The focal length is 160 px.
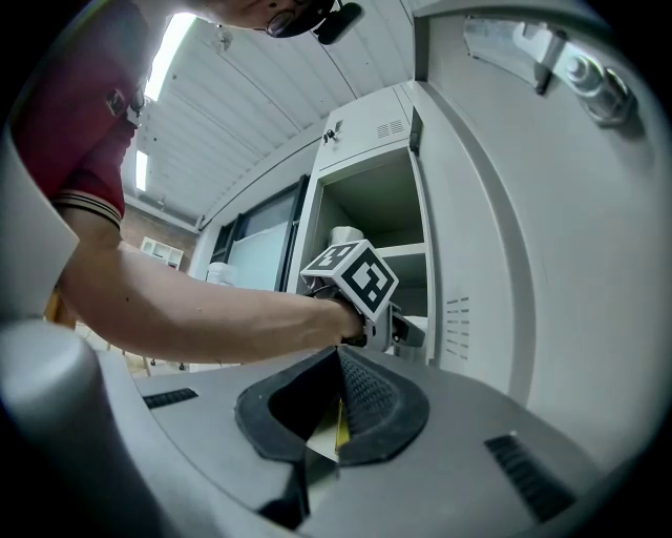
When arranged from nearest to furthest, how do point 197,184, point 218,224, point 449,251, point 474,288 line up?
1. point 474,288
2. point 449,251
3. point 197,184
4. point 218,224

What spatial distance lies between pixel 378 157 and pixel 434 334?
0.37 metres

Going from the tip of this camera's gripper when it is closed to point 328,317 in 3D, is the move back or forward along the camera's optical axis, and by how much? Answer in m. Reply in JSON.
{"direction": "forward", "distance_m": 0.031}

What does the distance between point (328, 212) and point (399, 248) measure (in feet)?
0.80

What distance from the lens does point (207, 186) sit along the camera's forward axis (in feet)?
7.87

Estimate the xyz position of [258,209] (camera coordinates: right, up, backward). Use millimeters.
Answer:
(-1358, 1028, -2533)

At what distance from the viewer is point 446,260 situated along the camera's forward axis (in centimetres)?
17.3

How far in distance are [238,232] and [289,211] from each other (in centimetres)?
152.2

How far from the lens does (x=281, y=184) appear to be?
2051mm

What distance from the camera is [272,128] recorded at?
4.823 ft

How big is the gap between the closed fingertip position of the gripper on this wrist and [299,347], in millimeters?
31

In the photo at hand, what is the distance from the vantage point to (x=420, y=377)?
62mm

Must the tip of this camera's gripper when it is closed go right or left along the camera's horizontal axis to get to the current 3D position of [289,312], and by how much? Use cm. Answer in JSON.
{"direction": "left", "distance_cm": 3.1}

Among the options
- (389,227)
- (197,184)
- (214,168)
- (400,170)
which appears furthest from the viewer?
(197,184)

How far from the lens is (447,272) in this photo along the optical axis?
17.0 centimetres

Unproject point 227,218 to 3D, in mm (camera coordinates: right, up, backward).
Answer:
(-2421, 1114, -3038)

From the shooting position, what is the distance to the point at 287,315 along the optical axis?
122 millimetres

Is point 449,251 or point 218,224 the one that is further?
point 218,224

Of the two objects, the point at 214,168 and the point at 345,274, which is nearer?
the point at 345,274

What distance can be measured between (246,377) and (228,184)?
3.45 meters

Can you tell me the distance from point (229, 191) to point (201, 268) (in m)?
1.81

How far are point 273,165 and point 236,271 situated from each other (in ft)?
4.64

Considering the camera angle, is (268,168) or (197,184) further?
(197,184)

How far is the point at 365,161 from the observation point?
33.2 cm

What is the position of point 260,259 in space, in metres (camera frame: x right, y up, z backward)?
(-0.969, 0.116, -1.928)

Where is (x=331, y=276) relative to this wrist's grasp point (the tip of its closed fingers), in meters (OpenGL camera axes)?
(0.003, 0.045, -0.032)

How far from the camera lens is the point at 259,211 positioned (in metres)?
2.49
